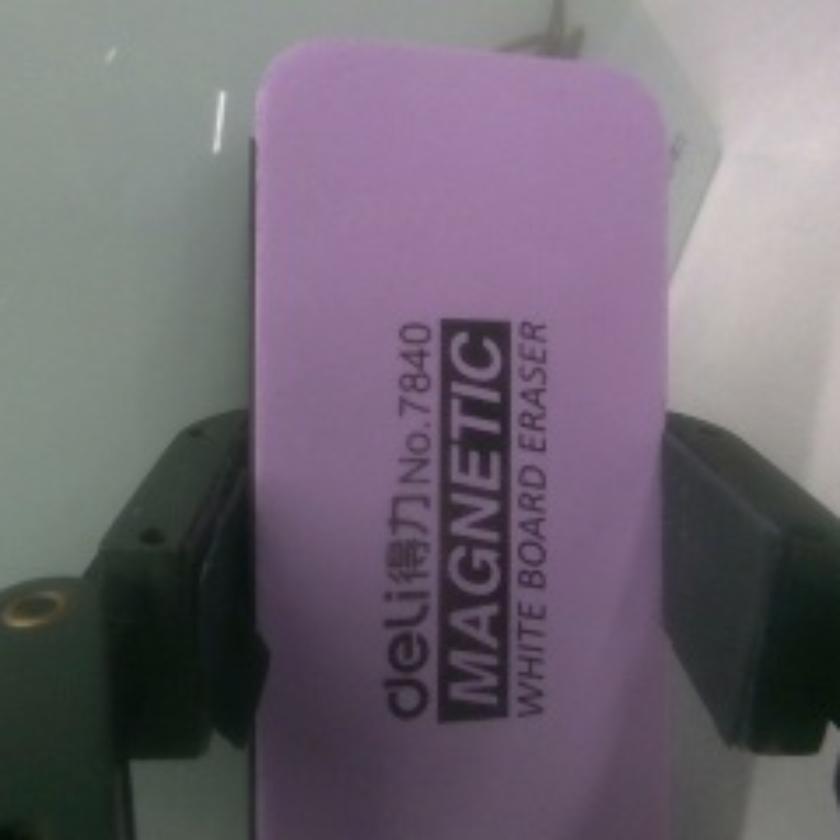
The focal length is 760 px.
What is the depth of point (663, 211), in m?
0.086
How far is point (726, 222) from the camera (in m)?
0.173
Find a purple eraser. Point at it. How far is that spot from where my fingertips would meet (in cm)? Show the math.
Where the fingertips would meet: at (439, 470), depth ≈ 11.4 cm
Purple eraser: at (463, 166), depth ≈ 8.2 cm
Ahead = object depth − fingertip depth = 8.2 − 11.4 = -3.2 cm
Right of the fingertips ≈ 0.0 cm
Down from the fingertips ≈ -3.5 cm
Total distance = √(ahead² + right² + down²) = √((-3.2)² + 0.0² + (-3.5)²) = 4.7 cm
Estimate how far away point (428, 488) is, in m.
0.079
